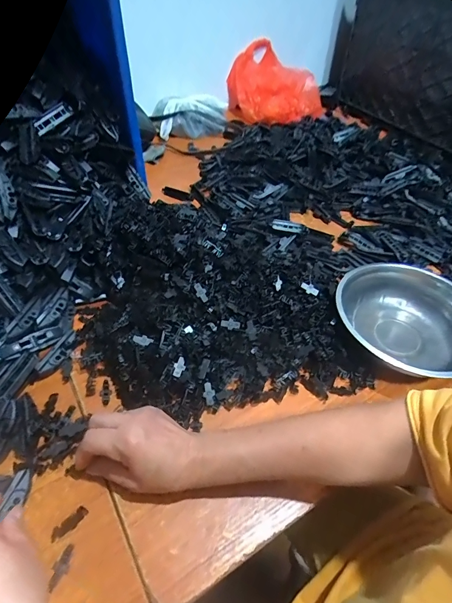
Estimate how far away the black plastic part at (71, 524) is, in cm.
33.8
